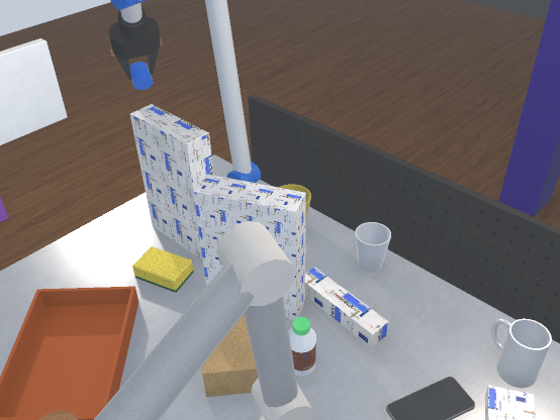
1. Between the sponge at <163, 269> and the cylinder at <141, 76>, what's the distance?
Approximately 1.6 ft.
2. Range to the box at <172, 172>?
Approximately 3.9 ft.
3. the depth at the bottle at <302, 346>?
Approximately 3.3 ft.
